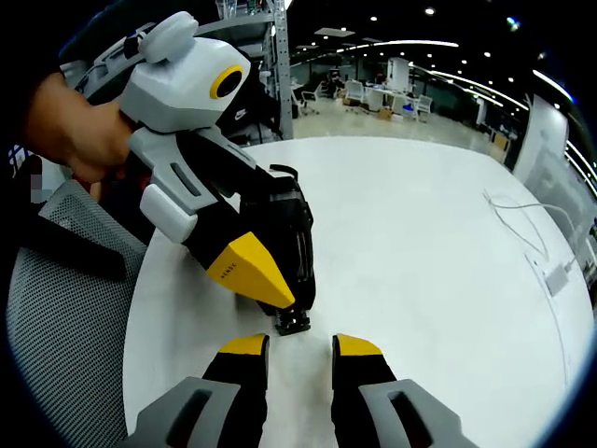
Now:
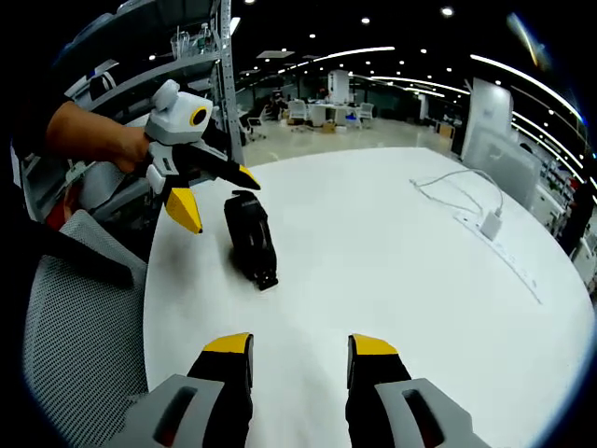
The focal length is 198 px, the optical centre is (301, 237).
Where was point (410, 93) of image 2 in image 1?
[469, 95]
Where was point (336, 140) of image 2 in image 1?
[391, 128]
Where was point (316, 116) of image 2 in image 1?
[373, 100]
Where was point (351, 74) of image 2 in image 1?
[411, 64]
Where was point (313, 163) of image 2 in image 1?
[376, 148]
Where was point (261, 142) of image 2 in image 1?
[314, 117]
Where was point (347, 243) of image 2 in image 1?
[418, 276]
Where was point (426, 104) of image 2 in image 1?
[484, 109]
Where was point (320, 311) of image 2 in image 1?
hidden
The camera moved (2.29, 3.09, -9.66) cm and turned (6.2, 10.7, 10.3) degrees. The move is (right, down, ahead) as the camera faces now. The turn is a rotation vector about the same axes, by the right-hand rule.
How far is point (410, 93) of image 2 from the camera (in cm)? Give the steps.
Same point in image 1: (469, 95)
Lens distortion: too large to triangulate
Estimated depth ≈ 377.0 cm
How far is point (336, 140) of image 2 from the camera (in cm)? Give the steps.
Same point in image 1: (391, 128)
Lens distortion: too large to triangulate
Estimated depth ≈ 323.4 cm
